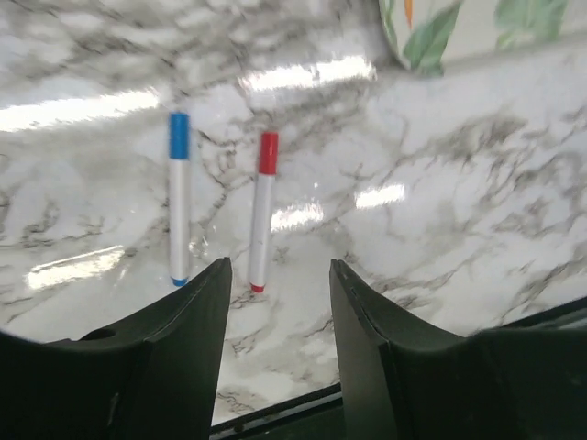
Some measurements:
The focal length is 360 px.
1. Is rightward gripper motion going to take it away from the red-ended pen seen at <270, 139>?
yes
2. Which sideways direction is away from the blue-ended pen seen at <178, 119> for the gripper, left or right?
right
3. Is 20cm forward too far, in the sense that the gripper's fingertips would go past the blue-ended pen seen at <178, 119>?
yes
